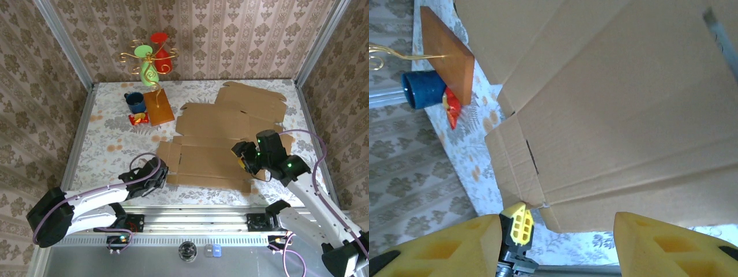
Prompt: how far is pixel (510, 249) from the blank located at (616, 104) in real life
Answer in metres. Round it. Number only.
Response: 0.25

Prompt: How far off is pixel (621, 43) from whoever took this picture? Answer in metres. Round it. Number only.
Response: 0.22

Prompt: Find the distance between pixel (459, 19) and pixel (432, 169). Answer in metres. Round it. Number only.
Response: 0.56

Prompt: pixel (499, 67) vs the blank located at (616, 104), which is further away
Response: pixel (499, 67)

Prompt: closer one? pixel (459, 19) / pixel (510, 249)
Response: pixel (510, 249)

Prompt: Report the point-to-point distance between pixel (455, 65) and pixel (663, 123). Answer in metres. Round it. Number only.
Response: 0.41

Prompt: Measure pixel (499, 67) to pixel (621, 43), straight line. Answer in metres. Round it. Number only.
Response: 0.20

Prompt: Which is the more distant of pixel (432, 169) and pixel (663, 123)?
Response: pixel (432, 169)

